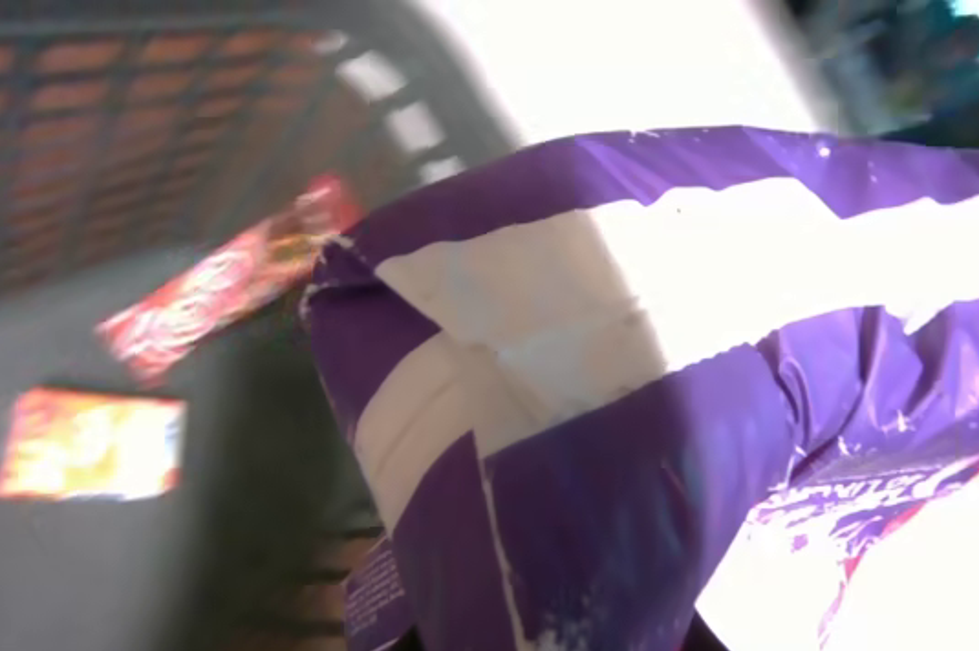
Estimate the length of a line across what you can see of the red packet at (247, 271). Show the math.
Real span: about 18.2 cm
Edge pixels: (117, 360), (354, 200)
Apparent span = sqrt((354 - 117)^2 + (360 - 200)^2) = 286 px
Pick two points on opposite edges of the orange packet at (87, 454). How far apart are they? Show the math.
Real span: about 6.3 cm
Edge pixels: (87, 390), (87, 500)
Apparent span = 500 - 390 = 110 px
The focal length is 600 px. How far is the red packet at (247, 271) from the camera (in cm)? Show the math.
Distance = focal length * real span / apparent span = 600 * 18.2 / 286 = 38.2 cm
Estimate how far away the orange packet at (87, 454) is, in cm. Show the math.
Distance = focal length * real span / apparent span = 600 * 6.3 / 110 = 34.4 cm
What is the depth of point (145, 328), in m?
0.365
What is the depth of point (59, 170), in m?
0.264
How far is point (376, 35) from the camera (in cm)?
29.5
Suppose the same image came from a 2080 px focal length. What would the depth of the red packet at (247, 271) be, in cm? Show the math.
Distance = focal length * real span / apparent span = 2080 * 18.2 / 286 = 132.4 cm
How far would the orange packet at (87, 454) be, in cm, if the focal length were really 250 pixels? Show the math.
Distance = focal length * real span / apparent span = 250 * 6.3 / 110 = 14.3 cm
